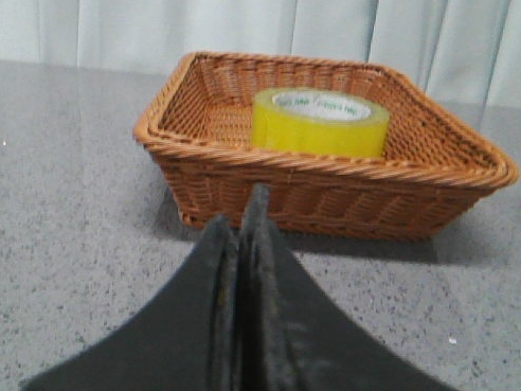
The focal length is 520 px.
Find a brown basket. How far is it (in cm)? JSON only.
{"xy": [329, 189], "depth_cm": 31.1}
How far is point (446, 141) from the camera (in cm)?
40.5
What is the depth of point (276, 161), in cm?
29.7
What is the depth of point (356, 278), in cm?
30.8
